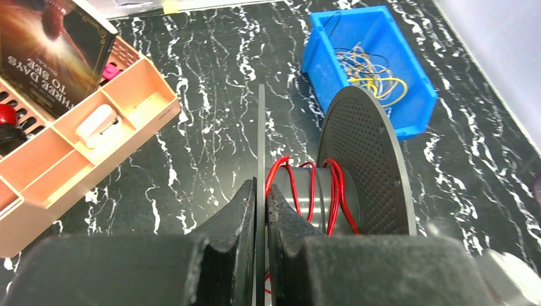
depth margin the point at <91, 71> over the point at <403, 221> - 9.8 inches
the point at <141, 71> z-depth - 17.2 inches
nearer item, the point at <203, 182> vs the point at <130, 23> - the point at <203, 182>
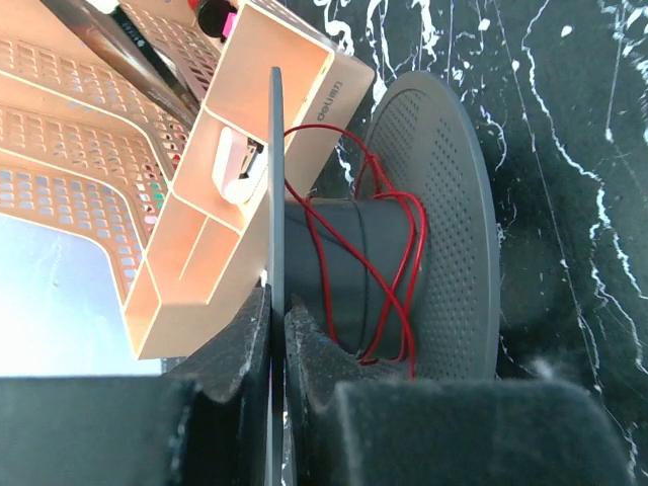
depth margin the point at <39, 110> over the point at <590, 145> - 10.9 inches
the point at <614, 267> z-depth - 8.3 inches
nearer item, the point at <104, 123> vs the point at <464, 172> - the point at <464, 172>
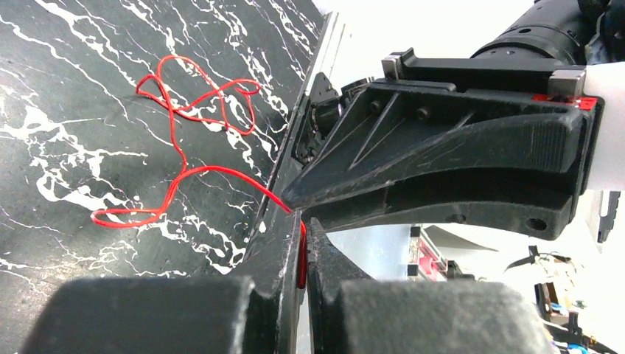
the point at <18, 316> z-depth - 8.7 inches
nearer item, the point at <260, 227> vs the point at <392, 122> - the point at <392, 122>
